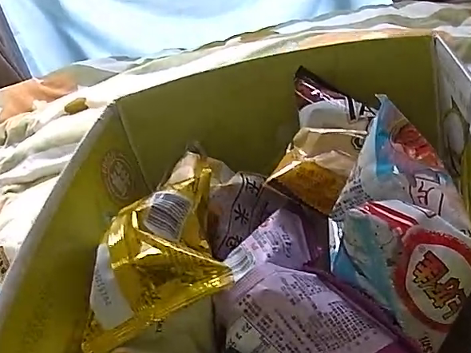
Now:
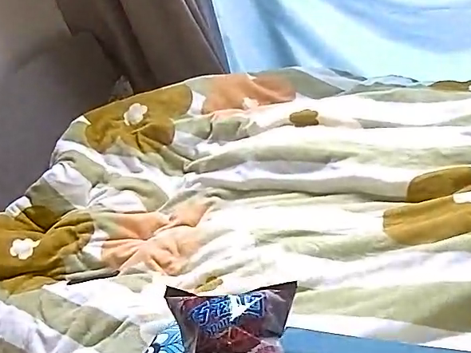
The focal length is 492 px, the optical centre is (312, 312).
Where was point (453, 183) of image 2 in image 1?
hidden
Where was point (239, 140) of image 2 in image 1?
[27, 138]
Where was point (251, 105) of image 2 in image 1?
[39, 106]
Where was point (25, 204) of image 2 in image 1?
out of view
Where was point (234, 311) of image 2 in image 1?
out of view
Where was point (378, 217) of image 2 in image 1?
hidden
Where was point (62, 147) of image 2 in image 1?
out of view
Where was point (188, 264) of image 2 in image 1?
out of view
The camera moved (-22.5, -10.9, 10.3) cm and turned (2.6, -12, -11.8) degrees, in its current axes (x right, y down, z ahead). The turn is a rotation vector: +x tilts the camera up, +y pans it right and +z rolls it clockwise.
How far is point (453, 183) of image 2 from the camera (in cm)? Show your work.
Same point in image 1: hidden, so can't triangulate
Estimated depth ≈ 80.5 cm
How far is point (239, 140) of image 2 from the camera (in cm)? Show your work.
Same point in image 1: (27, 138)
Lens distortion: too large to triangulate
Estimated depth ≈ 108.9 cm
